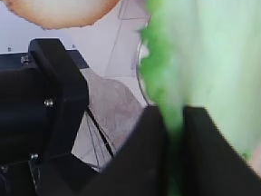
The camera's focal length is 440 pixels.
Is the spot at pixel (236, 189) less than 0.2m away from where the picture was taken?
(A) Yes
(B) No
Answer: A
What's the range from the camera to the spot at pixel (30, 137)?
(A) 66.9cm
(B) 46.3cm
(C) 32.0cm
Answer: B
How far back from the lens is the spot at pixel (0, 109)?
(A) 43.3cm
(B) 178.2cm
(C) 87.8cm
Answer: A
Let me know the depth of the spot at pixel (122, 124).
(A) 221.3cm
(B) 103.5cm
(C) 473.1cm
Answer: A
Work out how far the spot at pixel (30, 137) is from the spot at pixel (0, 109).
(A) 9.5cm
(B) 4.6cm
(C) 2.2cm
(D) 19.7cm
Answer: B
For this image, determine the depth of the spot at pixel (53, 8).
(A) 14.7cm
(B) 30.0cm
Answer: B
